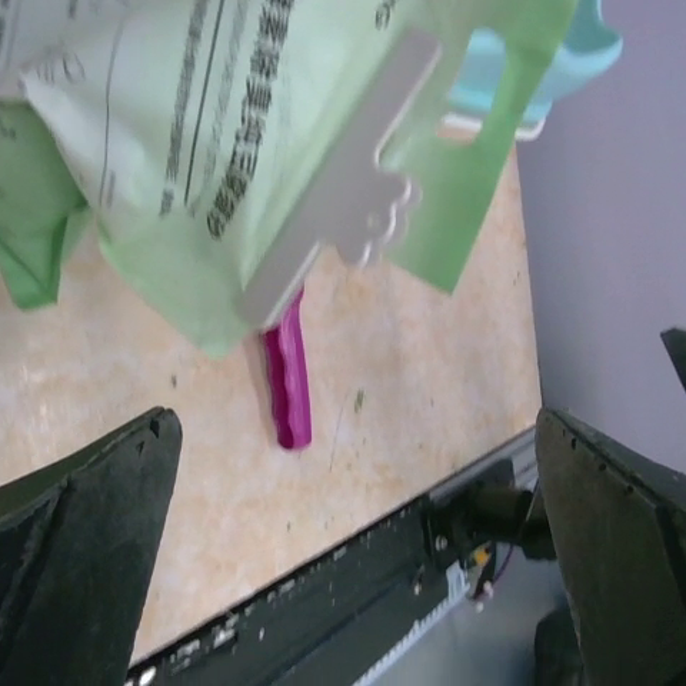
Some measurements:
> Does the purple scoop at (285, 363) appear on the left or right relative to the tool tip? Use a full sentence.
Relative to the end effector, the purple scoop at (285, 363) falls on the left.
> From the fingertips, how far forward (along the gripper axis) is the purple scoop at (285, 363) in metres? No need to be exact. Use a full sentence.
Counting only the direction the gripper points, the purple scoop at (285, 363) is ahead of the jaw tips by 0.20 m.
